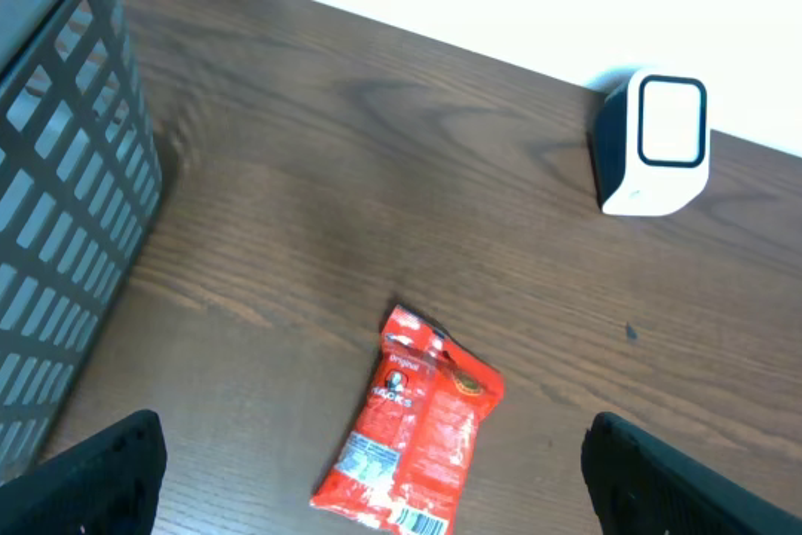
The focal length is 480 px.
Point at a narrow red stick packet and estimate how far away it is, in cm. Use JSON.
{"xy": [394, 482], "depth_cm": 36.0}
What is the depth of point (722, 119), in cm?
54.3
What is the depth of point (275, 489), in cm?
37.6
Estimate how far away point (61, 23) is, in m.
0.183
